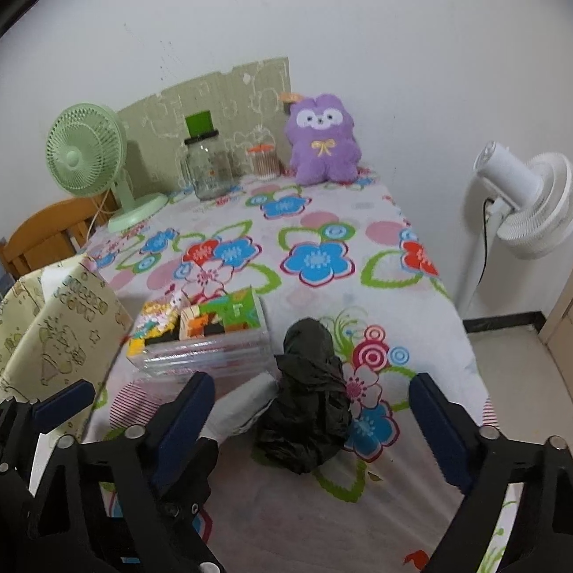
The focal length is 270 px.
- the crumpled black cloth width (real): 4.4cm
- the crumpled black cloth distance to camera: 14.5cm
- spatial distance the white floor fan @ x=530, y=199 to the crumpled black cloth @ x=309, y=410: 61.9cm
